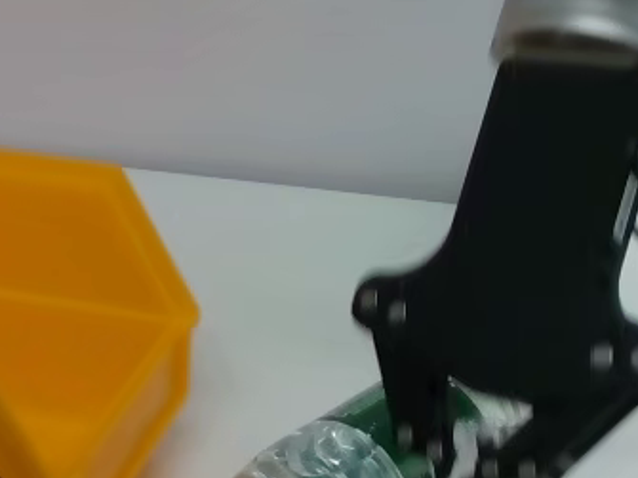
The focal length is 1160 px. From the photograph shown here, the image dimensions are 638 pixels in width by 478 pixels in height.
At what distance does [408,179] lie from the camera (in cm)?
80.2

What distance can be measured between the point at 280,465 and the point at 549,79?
158 mm

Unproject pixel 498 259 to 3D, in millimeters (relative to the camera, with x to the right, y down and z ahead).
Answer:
(50, 6, 327)

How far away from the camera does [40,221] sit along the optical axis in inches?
18.60

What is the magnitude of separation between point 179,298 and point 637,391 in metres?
0.215

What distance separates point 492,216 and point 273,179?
0.494 metres

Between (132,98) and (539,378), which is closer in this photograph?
(539,378)

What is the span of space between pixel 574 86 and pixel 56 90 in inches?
21.65

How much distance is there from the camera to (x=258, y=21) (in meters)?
0.772

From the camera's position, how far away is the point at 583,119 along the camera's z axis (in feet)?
1.060

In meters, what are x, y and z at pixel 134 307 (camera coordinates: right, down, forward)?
(-0.077, 0.029, 0.479)

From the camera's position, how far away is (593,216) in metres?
0.320

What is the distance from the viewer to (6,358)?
0.498 metres

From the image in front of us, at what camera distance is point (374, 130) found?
2.597 ft

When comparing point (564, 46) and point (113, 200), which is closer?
point (564, 46)

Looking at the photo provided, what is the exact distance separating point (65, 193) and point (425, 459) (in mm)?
180

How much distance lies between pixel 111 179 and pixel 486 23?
36.5 centimetres

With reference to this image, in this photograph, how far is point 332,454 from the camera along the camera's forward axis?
396 millimetres

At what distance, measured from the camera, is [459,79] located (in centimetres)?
77.0

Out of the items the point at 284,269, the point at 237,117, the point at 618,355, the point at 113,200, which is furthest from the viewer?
the point at 237,117

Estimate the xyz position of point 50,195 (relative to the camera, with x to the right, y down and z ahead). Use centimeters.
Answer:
(-10.8, -1.8, 46.7)

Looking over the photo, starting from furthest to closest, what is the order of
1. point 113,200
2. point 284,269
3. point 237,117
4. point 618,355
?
point 237,117 → point 284,269 → point 113,200 → point 618,355

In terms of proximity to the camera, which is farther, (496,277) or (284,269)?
(284,269)
